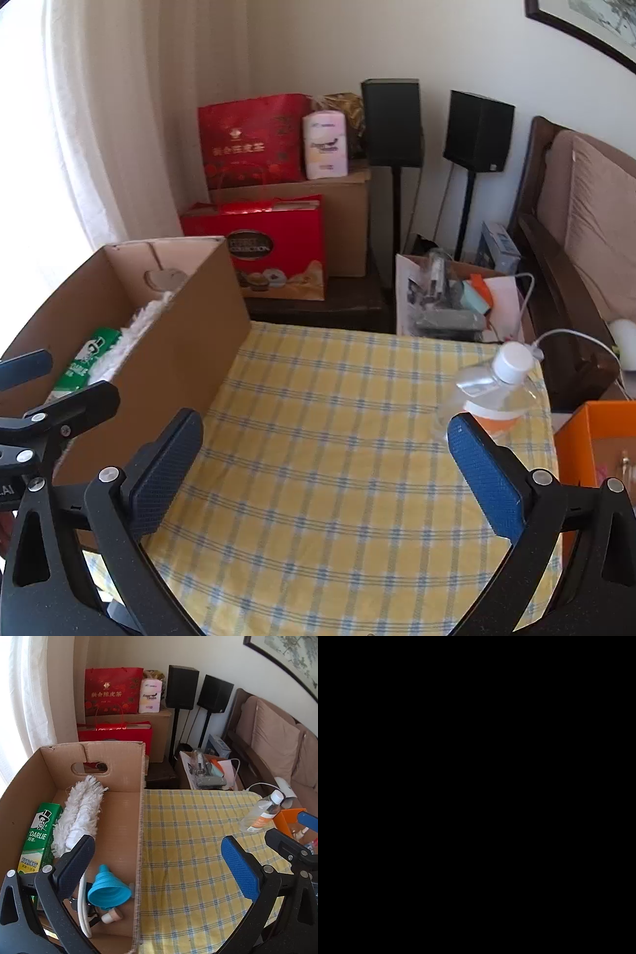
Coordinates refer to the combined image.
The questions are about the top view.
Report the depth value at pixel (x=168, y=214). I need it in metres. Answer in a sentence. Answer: Pixel (x=168, y=214) lies at roughly 0.487 m from the camera.
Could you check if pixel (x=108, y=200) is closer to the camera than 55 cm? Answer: yes
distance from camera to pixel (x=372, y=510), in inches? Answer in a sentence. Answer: The z-distance from the camera to pixel (x=372, y=510) is 9.2 in.
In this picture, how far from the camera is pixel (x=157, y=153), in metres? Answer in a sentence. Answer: Pixel (x=157, y=153) appears at a camera distance of 0.418 m.
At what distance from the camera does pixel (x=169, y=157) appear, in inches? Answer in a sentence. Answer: Pixel (x=169, y=157) appears at a camera distance of 21.2 in.
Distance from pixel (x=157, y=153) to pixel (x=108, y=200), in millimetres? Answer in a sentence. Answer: A string stretched from pixel (x=108, y=200) to pixel (x=157, y=153) would measure 148 mm.
